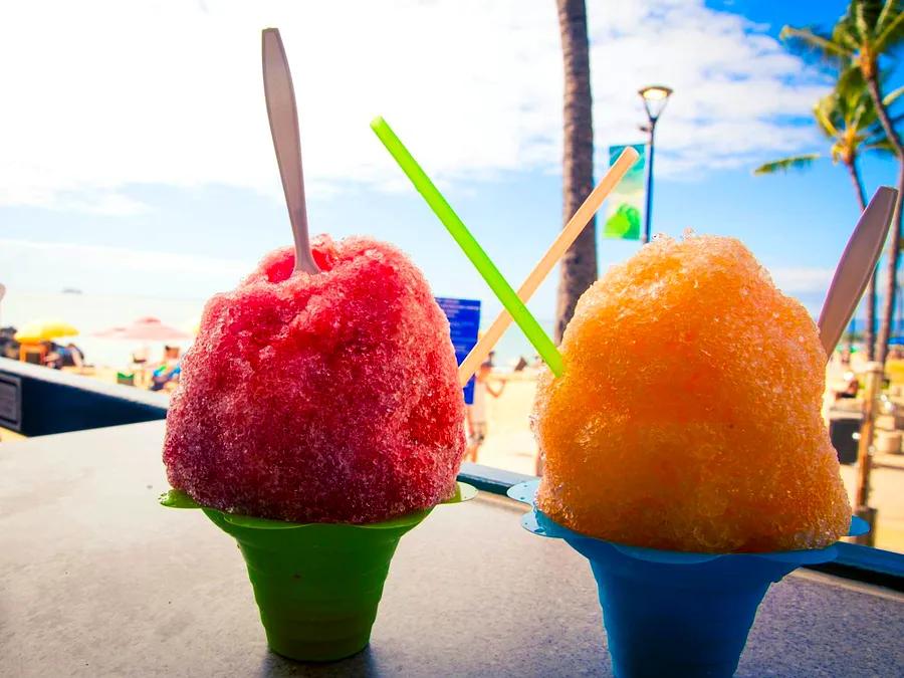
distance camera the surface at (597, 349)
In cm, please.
The depth is 35.5 centimeters.
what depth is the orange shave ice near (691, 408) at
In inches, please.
Roughly 13.3 inches from the viewpoint.
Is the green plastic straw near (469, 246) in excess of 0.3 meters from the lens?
yes
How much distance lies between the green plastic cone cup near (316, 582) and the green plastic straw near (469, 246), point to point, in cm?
About 13.6 centimeters apart.
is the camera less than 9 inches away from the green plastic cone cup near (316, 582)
no
